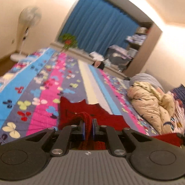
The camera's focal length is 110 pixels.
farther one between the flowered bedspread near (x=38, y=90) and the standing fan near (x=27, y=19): the standing fan
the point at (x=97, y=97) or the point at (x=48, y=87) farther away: the point at (x=97, y=97)
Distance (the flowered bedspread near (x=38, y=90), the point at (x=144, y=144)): 615 mm
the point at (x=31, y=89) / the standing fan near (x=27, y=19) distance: 1662 mm
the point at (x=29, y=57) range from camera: 896 mm
